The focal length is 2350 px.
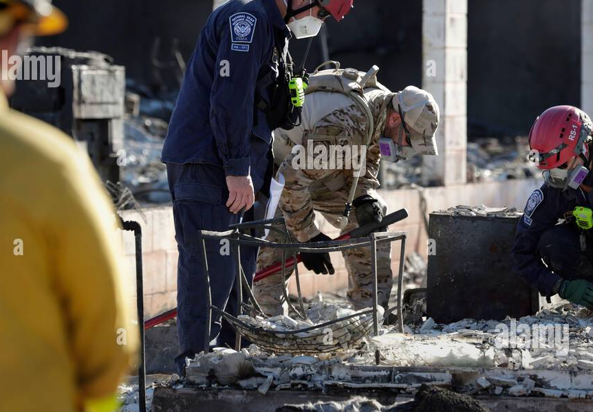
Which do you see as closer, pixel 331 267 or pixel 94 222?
pixel 94 222

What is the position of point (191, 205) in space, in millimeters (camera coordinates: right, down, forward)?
(-492, -3, 11047)

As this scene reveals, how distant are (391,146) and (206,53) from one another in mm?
3522

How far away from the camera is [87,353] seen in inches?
174

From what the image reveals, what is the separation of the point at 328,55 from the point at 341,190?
24.0 meters

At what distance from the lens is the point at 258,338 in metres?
10.4

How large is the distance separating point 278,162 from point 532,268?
82.6 inches

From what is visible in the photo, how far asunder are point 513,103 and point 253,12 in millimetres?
29951

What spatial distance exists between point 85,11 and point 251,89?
29221 mm

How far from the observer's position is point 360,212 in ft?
47.1

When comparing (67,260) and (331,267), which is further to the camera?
(331,267)

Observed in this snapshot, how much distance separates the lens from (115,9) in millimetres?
39838

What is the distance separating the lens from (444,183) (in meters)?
22.0

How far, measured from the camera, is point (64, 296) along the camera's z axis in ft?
14.3

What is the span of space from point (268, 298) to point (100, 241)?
979cm

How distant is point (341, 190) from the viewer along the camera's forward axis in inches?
585

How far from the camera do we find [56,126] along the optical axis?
21.0m

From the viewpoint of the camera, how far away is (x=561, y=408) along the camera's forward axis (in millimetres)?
9858

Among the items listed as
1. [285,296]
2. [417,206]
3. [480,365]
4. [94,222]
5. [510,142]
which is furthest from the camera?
[510,142]

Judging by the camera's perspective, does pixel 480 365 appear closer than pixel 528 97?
Yes

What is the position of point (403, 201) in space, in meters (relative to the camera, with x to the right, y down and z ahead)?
(0.93, -0.04, 20.36)

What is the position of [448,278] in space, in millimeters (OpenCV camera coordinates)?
(892, 423, 13758)

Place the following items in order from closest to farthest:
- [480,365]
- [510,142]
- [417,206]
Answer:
[480,365]
[417,206]
[510,142]
